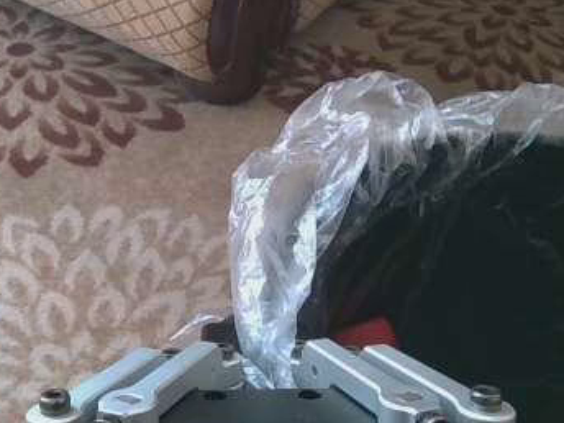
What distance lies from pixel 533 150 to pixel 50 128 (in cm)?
66.2

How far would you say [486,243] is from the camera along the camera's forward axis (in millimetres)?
270

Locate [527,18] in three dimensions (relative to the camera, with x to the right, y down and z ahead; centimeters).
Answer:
(42.6, -33.9, 116.4)

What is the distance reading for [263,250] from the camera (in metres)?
0.181

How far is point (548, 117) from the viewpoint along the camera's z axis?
0.260 meters

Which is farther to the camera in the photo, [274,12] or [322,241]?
[274,12]

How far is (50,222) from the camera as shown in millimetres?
677

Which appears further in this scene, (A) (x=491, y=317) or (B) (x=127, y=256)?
(B) (x=127, y=256)

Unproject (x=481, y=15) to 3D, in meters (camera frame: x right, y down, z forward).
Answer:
(0.345, -0.343, 1.152)

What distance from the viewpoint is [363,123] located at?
0.704 feet

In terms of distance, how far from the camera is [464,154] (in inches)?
9.94

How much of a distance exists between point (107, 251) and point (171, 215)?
8.5 centimetres

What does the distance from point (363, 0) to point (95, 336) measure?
809 mm

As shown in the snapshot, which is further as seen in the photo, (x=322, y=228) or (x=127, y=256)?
(x=127, y=256)

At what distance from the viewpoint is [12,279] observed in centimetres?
61.6

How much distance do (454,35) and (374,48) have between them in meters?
0.156

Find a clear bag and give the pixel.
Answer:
(376, 159)

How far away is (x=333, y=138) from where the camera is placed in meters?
0.207
